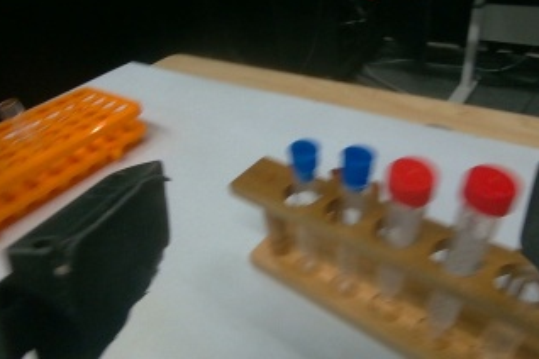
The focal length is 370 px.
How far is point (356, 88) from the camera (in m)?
0.543
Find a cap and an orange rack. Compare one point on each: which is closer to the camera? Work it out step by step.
Cap: pixel (411, 176), depth ≈ 15.1 cm
Orange rack: pixel (22, 160), depth ≈ 35.3 cm
Comparison: 15.1 < 35.3
Closer to the camera: cap
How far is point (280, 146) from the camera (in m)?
0.409
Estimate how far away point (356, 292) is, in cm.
23.8
